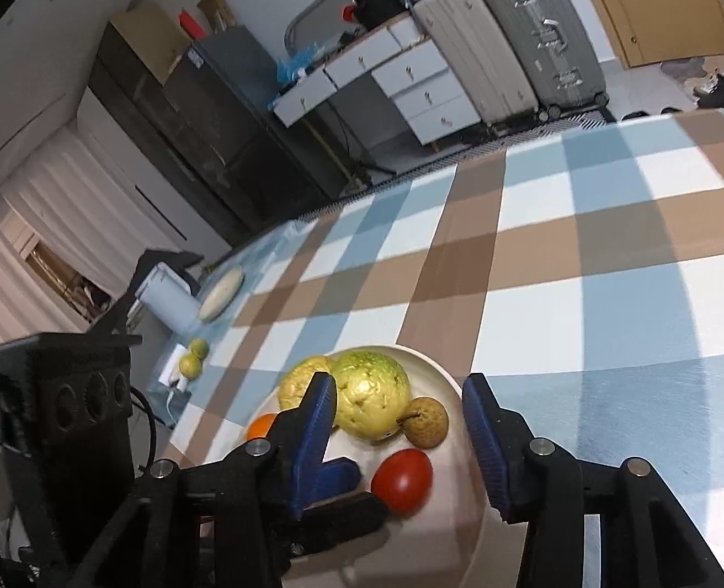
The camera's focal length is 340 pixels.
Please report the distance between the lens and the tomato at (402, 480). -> I'd say 13.9 cm.
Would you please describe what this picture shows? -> A black robotic gripper is over a plate of fruit-like items on a checked tablecloth, with drawers, suitcases and a dark cabinet in the background.
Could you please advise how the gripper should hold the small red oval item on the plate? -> Gently, with a light squeeze
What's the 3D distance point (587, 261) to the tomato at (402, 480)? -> Close to 17.2 cm.
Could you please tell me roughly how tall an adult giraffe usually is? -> About 4 to 6 metres
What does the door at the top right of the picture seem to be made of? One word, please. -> Wood
